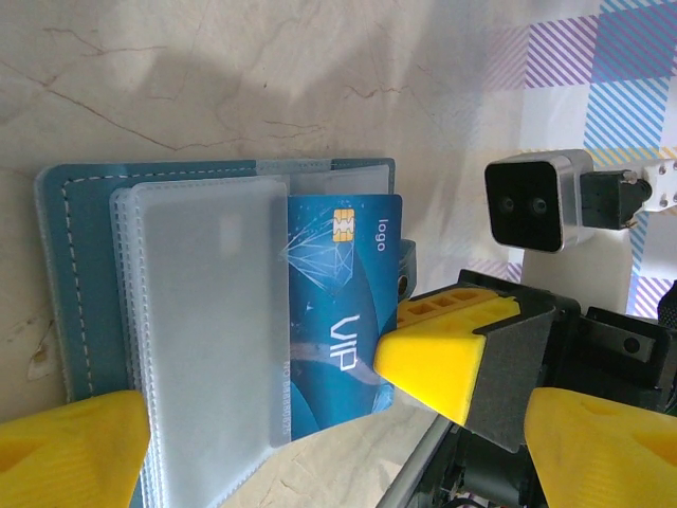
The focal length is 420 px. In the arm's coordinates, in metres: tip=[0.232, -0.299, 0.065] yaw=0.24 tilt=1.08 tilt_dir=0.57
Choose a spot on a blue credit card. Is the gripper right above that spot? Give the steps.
Blue credit card: pixel (342, 253)
Going straight down, the gripper lands at: (217, 378)
Error right in the image ≈ 0.046 m
Error up in the image ≈ 0.028 m
Image right, in the arm's axes = (cos(yaw), sin(yaw)) = (cos(0.24), sin(0.24)) = (0.971, 0.238)
Image up, in the arm's axes = (-sin(yaw), cos(yaw)) = (-0.238, 0.971)
Move = error right * image right + error up * image up = 0.046 * (0.971, 0.238) + 0.028 * (-0.238, 0.971) = (0.038, 0.038) m
New position = tip + move = (0.232, -0.299) + (0.038, 0.038) = (0.270, -0.261) m
Length of the move = sqrt(0.038^2 + 0.038^2) = 0.054 m
Lined up (within 0.02 m)? 0.054 >= 0.02, so no
